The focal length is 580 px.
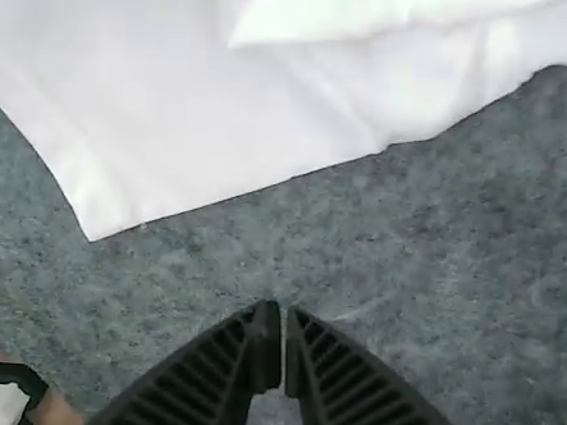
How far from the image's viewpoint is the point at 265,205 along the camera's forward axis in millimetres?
191

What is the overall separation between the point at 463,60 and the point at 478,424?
5.73 inches

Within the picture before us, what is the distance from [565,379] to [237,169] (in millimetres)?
144

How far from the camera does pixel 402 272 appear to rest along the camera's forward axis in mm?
196

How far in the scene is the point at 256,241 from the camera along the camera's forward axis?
0.651ft

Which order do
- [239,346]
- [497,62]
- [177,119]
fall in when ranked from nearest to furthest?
[239,346], [497,62], [177,119]

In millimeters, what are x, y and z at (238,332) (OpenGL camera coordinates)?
(-9, -25, -121)

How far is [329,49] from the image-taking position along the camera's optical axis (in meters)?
0.17

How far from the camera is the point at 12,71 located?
0.588ft

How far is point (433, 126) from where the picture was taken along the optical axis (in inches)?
6.76

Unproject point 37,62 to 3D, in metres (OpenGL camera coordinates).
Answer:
(-0.072, 0.044, -0.177)

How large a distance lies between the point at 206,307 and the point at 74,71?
3.62 inches

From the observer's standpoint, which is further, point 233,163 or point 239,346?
point 233,163

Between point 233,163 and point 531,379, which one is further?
point 531,379

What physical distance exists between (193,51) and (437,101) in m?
0.07

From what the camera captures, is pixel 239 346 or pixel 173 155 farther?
pixel 173 155

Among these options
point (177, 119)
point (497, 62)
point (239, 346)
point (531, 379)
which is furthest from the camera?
point (531, 379)

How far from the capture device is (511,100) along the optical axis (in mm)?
165

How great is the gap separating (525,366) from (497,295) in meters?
0.04

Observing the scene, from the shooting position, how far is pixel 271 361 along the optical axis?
11.9cm

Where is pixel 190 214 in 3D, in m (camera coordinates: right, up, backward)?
(-0.031, -0.001, -0.197)

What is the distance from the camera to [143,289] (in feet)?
0.70

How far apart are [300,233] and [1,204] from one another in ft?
0.34
